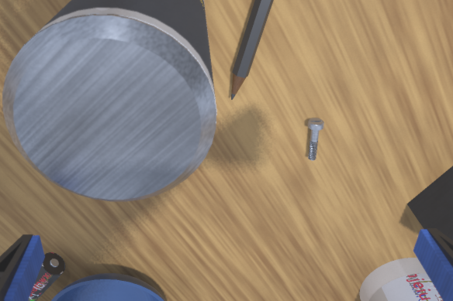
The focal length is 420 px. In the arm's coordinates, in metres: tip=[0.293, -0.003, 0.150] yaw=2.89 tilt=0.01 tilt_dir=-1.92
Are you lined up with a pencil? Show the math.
Pencil: pixel (262, 6)
Going straight down, the gripper lands at: (210, 55)
Offset right in the picture ≈ 0.026 m
Offset up in the picture ≈ 0.030 m
Picture right, in the arm's axes = (cos(yaw), sin(yaw)) = (cos(2.89), sin(2.89)) = (-0.969, 0.249)
Picture up, in the arm's axes = (-sin(yaw), cos(yaw)) = (-0.249, -0.969)
Move = offset right × picture right + offset up × picture up = 0.026 × (-0.969, 0.249) + 0.030 × (-0.249, -0.969) = (-0.033, -0.023) m
Goal = tip + move = (0.293, -0.003) + (-0.033, -0.023) = (0.260, -0.026) m
Length of the move = √((-0.033)² + (-0.023)²) = 0.040 m
Lined up (within 0.02 m)? 0.040 ≥ 0.02, so no
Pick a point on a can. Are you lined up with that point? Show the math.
Can: pixel (118, 83)
Going straight down, the gripper lands at: (210, 55)
Offset right in the picture ≈ -0.026 m
Offset up in the picture ≈ 0.043 m, after correcting for the viewing angle (in raw pixels, the point is below the landing spot)
Picture right, in the arm's axes = (cos(yaw), sin(yaw)) = (cos(2.89), sin(2.89)) = (-0.969, 0.249)
Picture up, in the arm's axes = (-sin(yaw), cos(yaw)) = (-0.249, -0.969)
Move = offset right × picture right + offset up × picture up = -0.026 × (-0.969, 0.249) + 0.043 × (-0.249, -0.969) = (0.014, -0.048) m
Goal = tip + move = (0.293, -0.003) + (0.014, -0.048) = (0.307, -0.051) m
Length of the move = √(0.014² + (-0.048)²) = 0.050 m
Lined up (within 0.02 m)? 0.050 ≥ 0.02, so no
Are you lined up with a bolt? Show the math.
Bolt: pixel (314, 136)
Going straight down, the gripper lands at: (210, 55)
Offset right in the picture ≈ 0.063 m
Offset up in the picture ≈ -0.050 m
Picture right, in the arm's axes = (cos(yaw), sin(yaw)) = (cos(2.89), sin(2.89)) = (-0.969, 0.249)
Picture up, in the arm's axes = (-sin(yaw), cos(yaw)) = (-0.249, -0.969)
Move = offset right × picture right + offset up × picture up = 0.063 × (-0.969, 0.249) + (-0.050) × (-0.249, -0.969) = (-0.049, 0.064) m
Goal = tip + move = (0.293, -0.003) + (-0.049, 0.064) = (0.244, 0.061) m
Length of the move = √((-0.049)² + 0.064²) = 0.081 m
Lined up (within 0.02 m)? 0.081 ≥ 0.02, so no
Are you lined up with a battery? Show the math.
Battery: pixel (47, 275)
Going straight down, the gripper lands at: (210, 55)
Offset right in the picture ≈ -0.110 m
Offset up in the picture ≈ -0.152 m
Picture right, in the arm's axes = (cos(yaw), sin(yaw)) = (cos(2.89), sin(2.89)) = (-0.969, 0.249)
Picture up, in the arm's axes = (-sin(yaw), cos(yaw)) = (-0.249, -0.969)
Move = offset right × picture right + offset up × picture up = -0.110 × (-0.969, 0.249) + (-0.152) × (-0.249, -0.969) = (0.144, 0.120) m
Goal = tip + move = (0.293, -0.003) + (0.144, 0.120) = (0.437, 0.117) m
Length of the move = √(0.144² + 0.120²) = 0.187 m
Lined up (within 0.02 m)? 0.187 ≥ 0.02, so no
